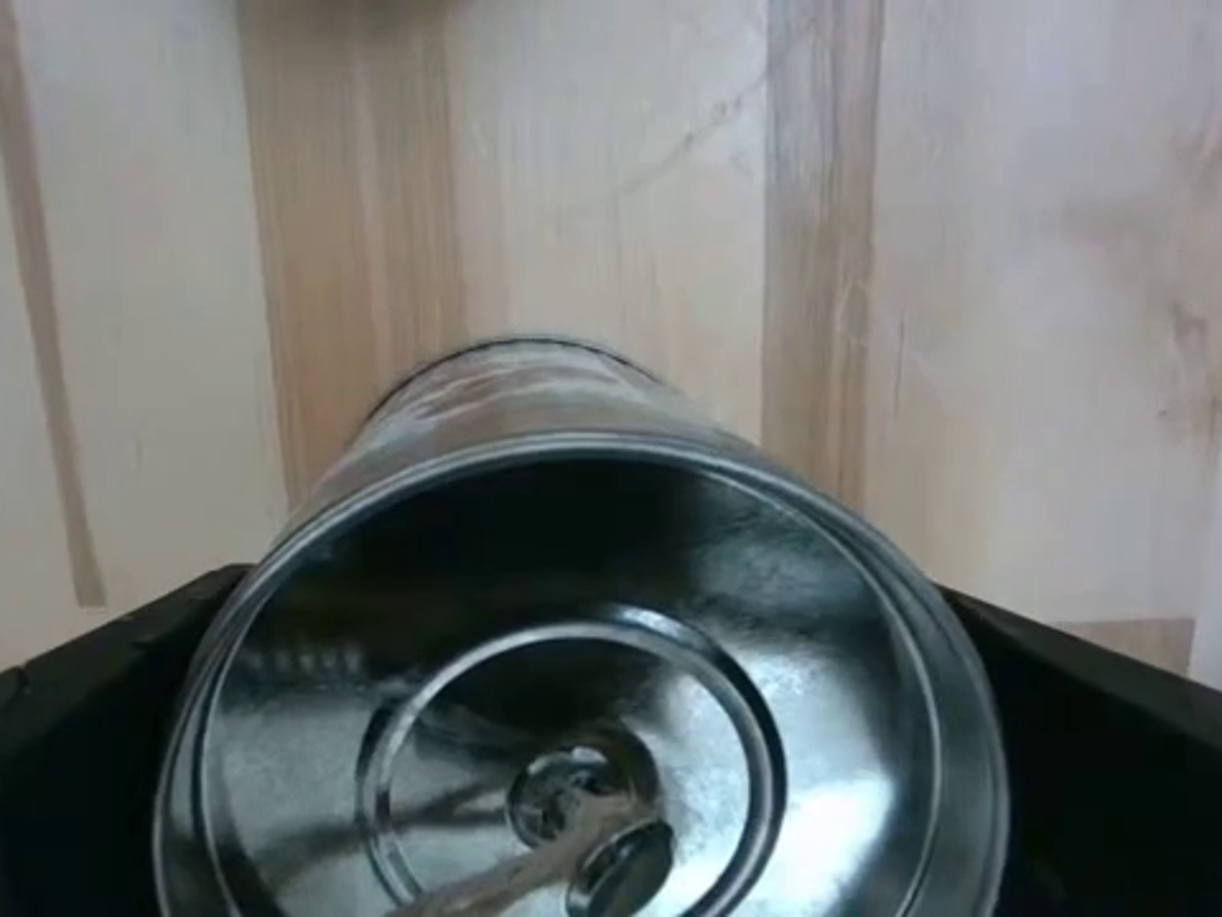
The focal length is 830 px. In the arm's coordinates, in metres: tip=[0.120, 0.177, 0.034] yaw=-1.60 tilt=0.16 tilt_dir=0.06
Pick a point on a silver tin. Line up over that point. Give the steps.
Silver tin: pixel (586, 689)
Where the gripper would land: (572, 601)
Error right in the picture ≈ -0.001 m
Error up in the picture ≈ 0.004 m
Picture right, in the arm's axes = (cos(yaw), sin(yaw)) = (cos(-1.60), sin(-1.60)) = (-0.029, -1.000)
Picture up, in the arm's axes = (-sin(yaw), cos(yaw)) = (1.000, -0.029)
Move = error right * picture right + error up * picture up = -0.001 * (-0.029, -1.000) + 0.004 * (1.000, -0.029) = (0.004, 0.001) m
Target = tip + move = (0.120, 0.177) + (0.004, 0.001) = (0.124, 0.178) m
Length of the move = sqrt(0.004^2 + 0.001^2) = 0.004 m
Lined up to begin with (within 0.02 m)? 0.004 < 0.02, so yes
